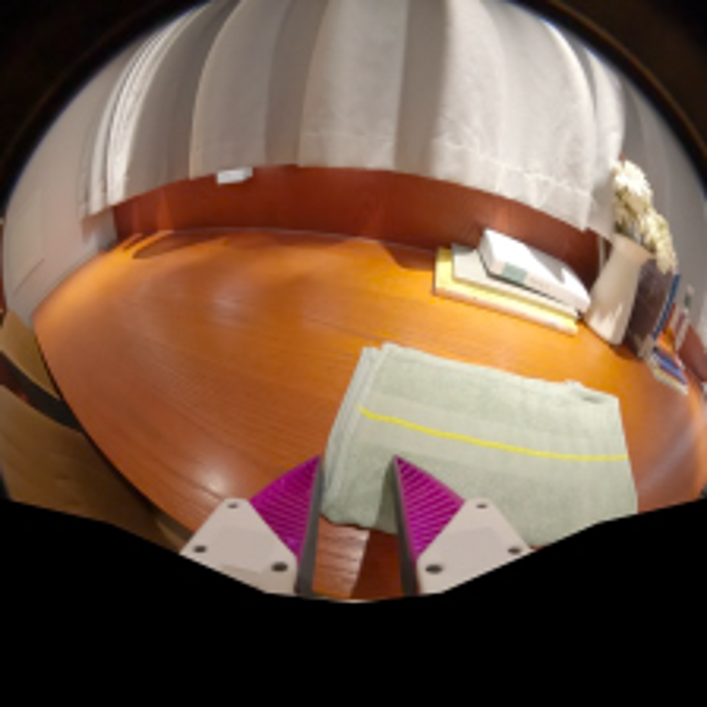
Please report the distance between the lens and pixel (295, 569). Roughly is fine. Reply in plain English. I'd say 6 cm.
I'd like the distance from the camera to pixel (588, 351). Roughly is fine. Reply in plain English. Around 33 cm.
For this image, determine the depth of pixel (206, 254). Roughly is fine. Reply in plain English. It's 53 cm away.
Camera distance of pixel (433, 231)? Roughly is fine. Reply in plain English. Maybe 54 cm.
Less than 76 cm from the camera: is that where pixel (339, 156) is? Yes or no? yes
